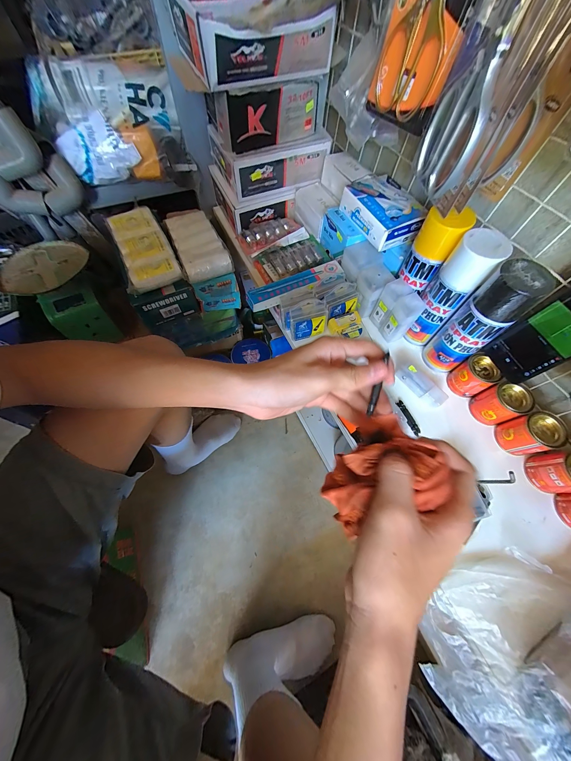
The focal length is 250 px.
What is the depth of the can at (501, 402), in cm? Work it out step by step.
Edges: (471, 415), (531, 392)
Actual span ≈ 10.4 cm
Span in the image = √((531 - 471)² + (415 - 392)²) = 64 px
Distance = focal length × actual span / span in the image = 250 × 10.4 / 64 = 40.6 cm
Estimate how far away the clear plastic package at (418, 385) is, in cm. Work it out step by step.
Edges: (400, 366), (442, 404)
Actual span ≈ 10.0 cm
Span in the image = √((442 - 400)² + (404 - 366)²) = 57 px
Distance = focal length × actual span / span in the image = 250 × 10.0 / 57 = 43.9 cm
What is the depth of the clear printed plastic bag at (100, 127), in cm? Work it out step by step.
Edges: (33, 118), (178, 120)
Actual span ≈ 30.5 cm
Span in the image = √((178 - 33)² + (120 - 118)²) = 145 px
Distance = focal length × actual span / span in the image = 250 × 30.5 / 145 = 52.6 cm
